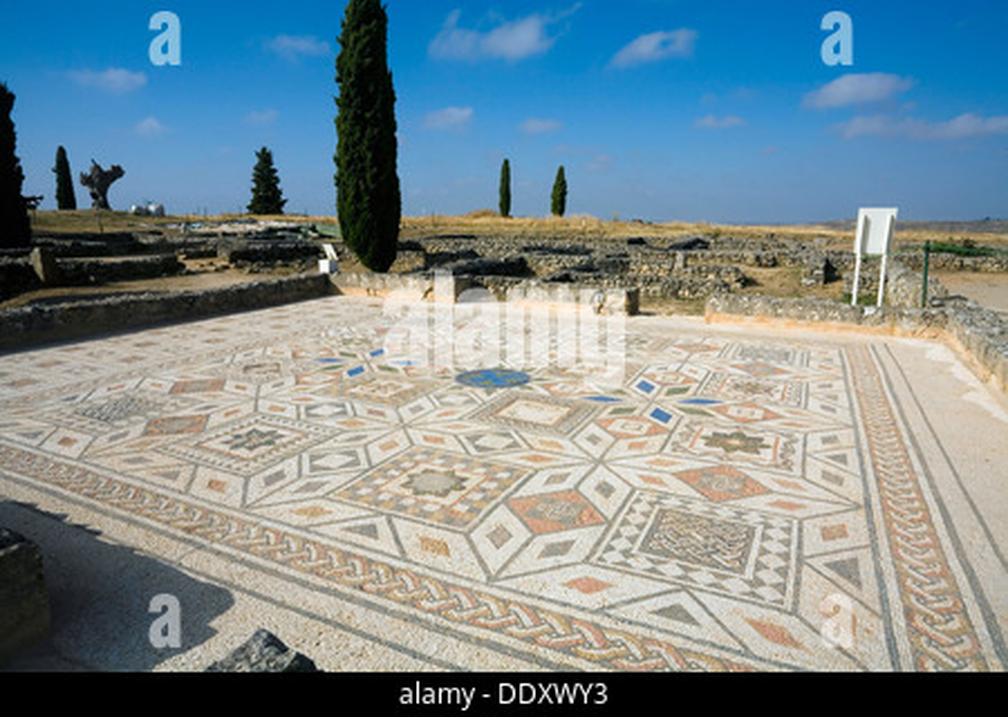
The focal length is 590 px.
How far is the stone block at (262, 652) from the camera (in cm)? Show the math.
Opposite edges: (204, 670), (319, 670)
True size ~ 33.1 cm
Apparent size = 319 - 204 = 115 px
Depth = focal length * true size / apparent size = 590 * 33.1 / 115 = 169.8 cm
